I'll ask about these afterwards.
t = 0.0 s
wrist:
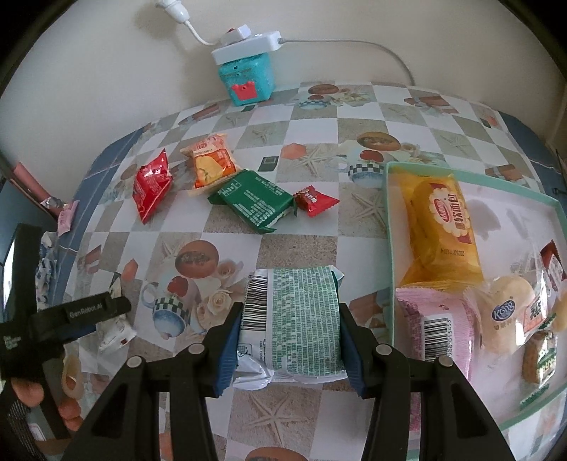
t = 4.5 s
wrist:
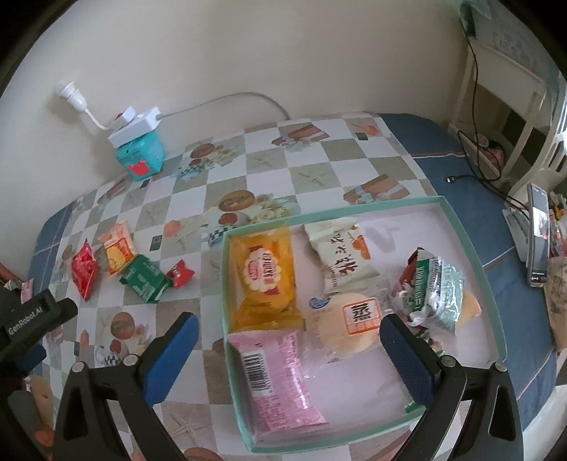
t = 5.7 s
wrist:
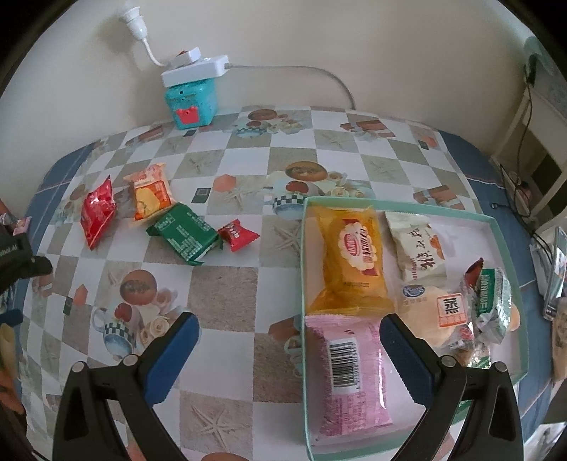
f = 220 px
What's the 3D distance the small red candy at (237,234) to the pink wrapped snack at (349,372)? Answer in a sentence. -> The small red candy at (237,234) and the pink wrapped snack at (349,372) sit about 15.0 cm from each other.
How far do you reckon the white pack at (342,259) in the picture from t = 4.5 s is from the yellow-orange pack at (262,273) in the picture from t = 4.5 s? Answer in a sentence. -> The actual distance between the white pack at (342,259) in the picture from t = 4.5 s and the yellow-orange pack at (262,273) in the picture from t = 4.5 s is close to 8.3 cm.
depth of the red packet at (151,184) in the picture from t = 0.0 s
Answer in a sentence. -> In camera coordinates, the red packet at (151,184) in the picture from t = 0.0 s has a depth of 22.1 cm.
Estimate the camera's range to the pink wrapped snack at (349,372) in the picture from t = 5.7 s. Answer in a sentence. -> The estimated depth of the pink wrapped snack at (349,372) in the picture from t = 5.7 s from the camera is 12.6 cm.
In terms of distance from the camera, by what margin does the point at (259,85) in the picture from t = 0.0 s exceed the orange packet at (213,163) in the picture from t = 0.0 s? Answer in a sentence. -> How much farther the point at (259,85) in the picture from t = 0.0 s is than the orange packet at (213,163) in the picture from t = 0.0 s from the camera: 7.5 cm.
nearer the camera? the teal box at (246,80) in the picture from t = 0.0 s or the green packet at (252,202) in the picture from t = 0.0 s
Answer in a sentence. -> Out of the teal box at (246,80) in the picture from t = 0.0 s and the green packet at (252,202) in the picture from t = 0.0 s, closest to the camera is the green packet.
